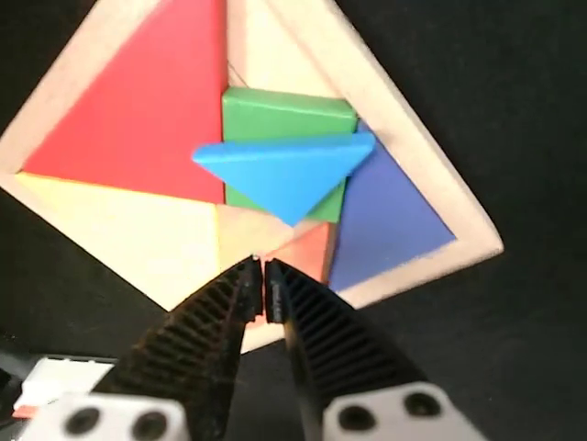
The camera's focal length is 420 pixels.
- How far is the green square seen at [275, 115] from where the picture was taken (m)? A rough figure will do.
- 0.11 m from the camera.
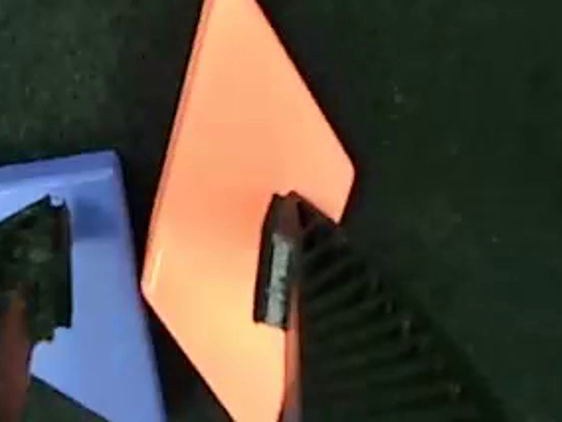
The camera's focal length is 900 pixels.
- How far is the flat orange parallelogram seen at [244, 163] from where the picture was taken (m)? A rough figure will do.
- 0.13 m from the camera.
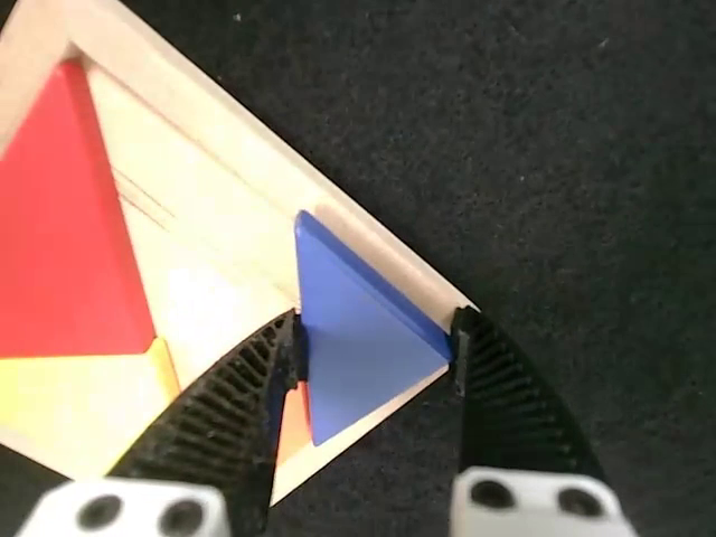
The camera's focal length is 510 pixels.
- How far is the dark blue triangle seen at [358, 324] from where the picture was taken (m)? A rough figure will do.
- 0.12 m from the camera.
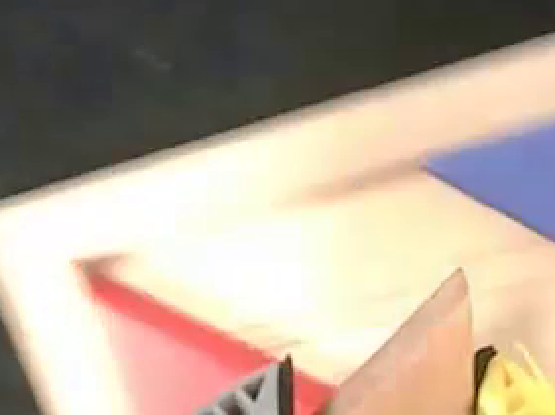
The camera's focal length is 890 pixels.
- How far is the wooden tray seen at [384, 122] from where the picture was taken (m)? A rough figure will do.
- 0.13 m from the camera.
